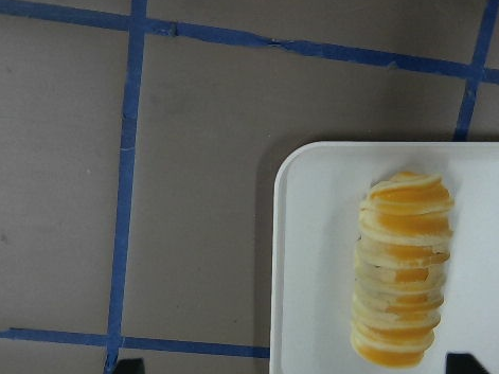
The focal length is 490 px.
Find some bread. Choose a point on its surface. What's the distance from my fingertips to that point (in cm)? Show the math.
Where the fingertips would meet: pixel (291, 366), depth ~ 16.0 cm
Bread: pixel (403, 268), depth ~ 33.6 cm
Ahead = object depth - fingertip depth = 33.6 - 16.0 = 17.6 cm
Right of the fingertips ~ 8.9 cm
Down from the fingertips ~ -0.3 cm
Total distance = sqrt(ahead**2 + right**2 + down**2) = sqrt(17.6**2 + 8.9**2 + (-0.3)**2) = 19.7 cm
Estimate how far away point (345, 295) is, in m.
0.386
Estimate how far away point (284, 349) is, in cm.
39.5
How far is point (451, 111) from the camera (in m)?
0.354
